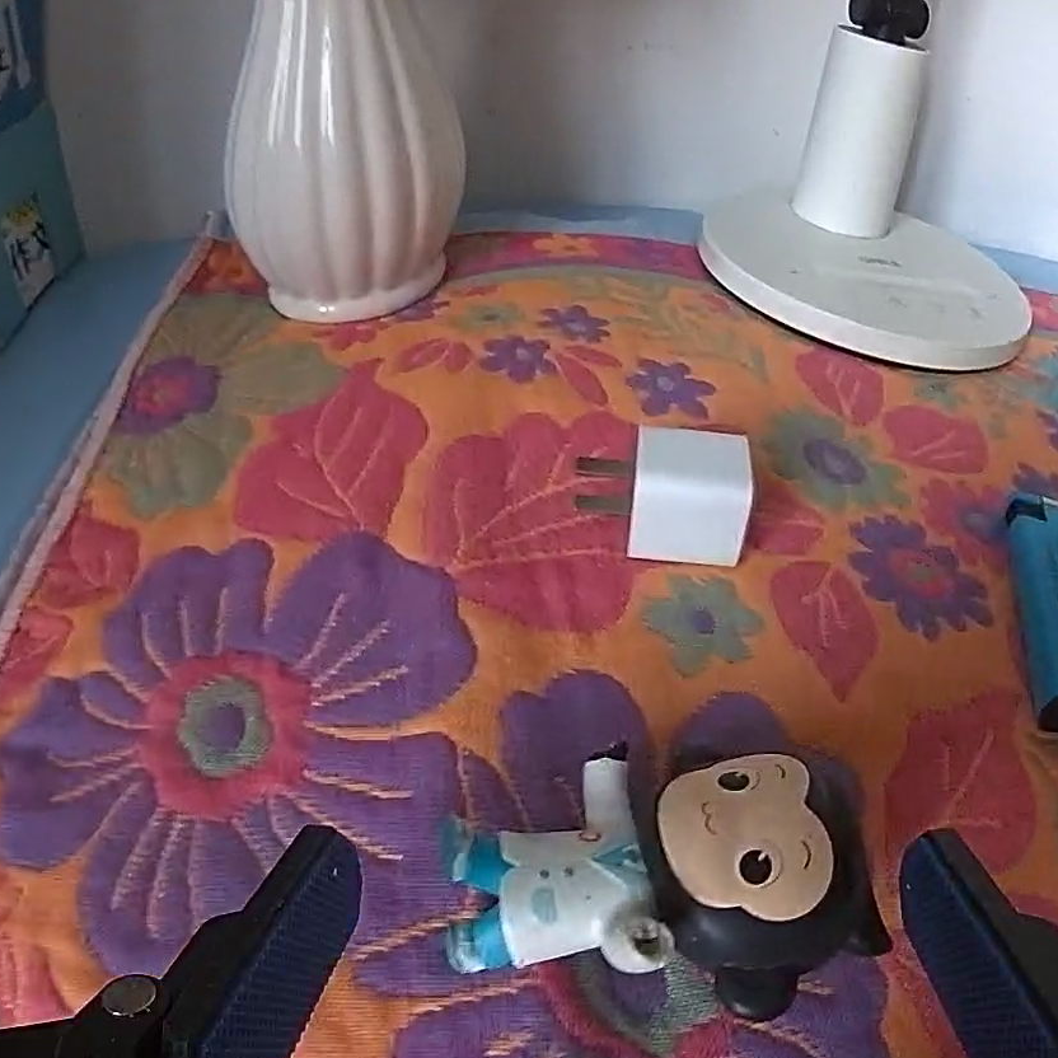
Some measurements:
Question: If one sentence says the white vase is not left of centre and another says the white vase is not right of centre, which sentence is wrong, the first or the second?
Answer: the first

Question: Seen from the camera, is the motion left or right when the hand shifts sideways from where the white vase is to where the white cube-shaped plug is?
Answer: right

Question: Which side should I shove the white cube-shaped plug from, right or left, so it slides out of the frame across the more distant side edge?
Answer: right

Question: Would the horizontal pixel coordinate of the centre be larger than that of the flowered cloth @ <324, 581>?
Answer: yes

Question: If this photo were printed on thin paper, held up to a light and viewed from the back, on which side would the flowered cloth @ <324, 581> be: left or right?
Answer: right

